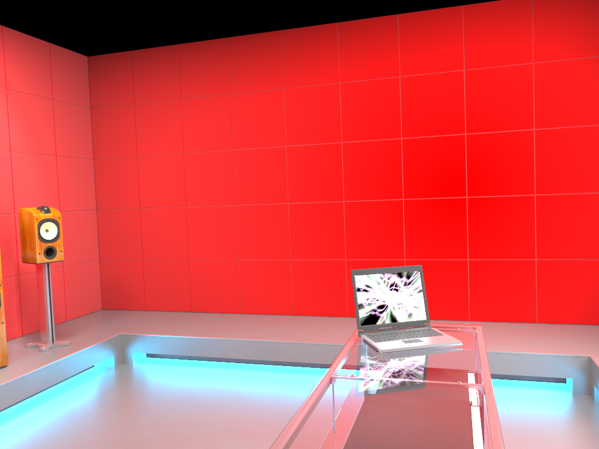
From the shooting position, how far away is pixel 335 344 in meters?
3.69

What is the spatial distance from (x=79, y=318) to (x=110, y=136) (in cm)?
176

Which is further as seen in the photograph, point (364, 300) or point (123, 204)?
point (123, 204)

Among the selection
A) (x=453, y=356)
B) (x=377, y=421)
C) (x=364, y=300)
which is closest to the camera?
(x=377, y=421)

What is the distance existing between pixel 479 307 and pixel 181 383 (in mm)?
2378

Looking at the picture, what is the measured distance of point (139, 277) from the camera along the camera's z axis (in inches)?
199

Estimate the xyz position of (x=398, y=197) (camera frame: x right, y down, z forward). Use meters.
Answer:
(0.81, -0.22, 4.28)

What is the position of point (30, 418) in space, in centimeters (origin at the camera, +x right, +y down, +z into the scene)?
(-166, 120, 320)

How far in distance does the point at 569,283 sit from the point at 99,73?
4.57 m

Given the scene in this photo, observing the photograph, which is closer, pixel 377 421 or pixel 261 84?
pixel 377 421

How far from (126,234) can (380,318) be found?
3.49 meters

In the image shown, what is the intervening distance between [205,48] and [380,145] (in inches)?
72.4

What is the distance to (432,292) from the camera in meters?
4.25

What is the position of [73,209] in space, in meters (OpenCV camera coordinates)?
(-2.10, -0.14, 4.84)

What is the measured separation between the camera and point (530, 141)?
397 cm

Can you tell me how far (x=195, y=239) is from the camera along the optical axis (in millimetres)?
4851

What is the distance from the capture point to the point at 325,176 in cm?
445

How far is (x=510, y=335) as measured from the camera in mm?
3740

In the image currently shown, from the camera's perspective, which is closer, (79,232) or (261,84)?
(261,84)

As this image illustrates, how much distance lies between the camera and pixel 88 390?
12.0 feet

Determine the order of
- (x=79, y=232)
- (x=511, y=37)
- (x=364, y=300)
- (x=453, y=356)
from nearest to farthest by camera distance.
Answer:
(x=453, y=356), (x=364, y=300), (x=511, y=37), (x=79, y=232)

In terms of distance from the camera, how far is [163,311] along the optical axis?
196 inches

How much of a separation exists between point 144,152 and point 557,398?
395 cm
